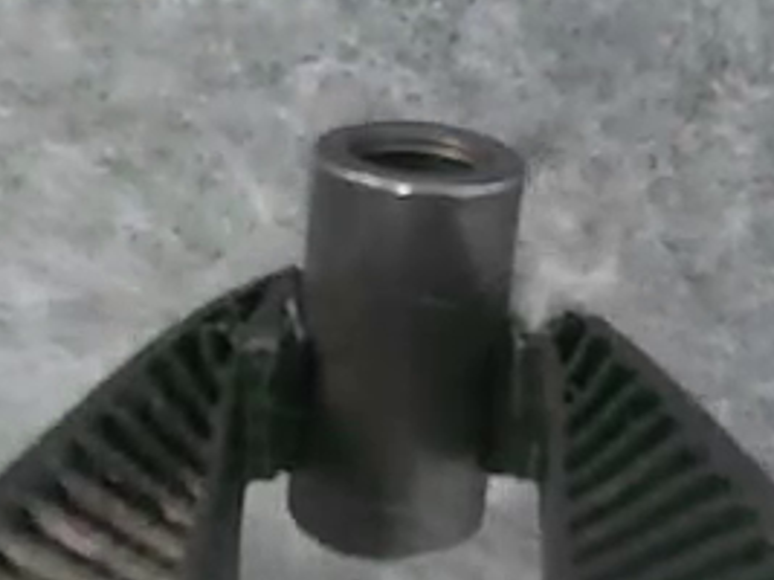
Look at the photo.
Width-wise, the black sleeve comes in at 1.9 centimetres.
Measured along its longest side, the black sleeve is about 4.1 centimetres.
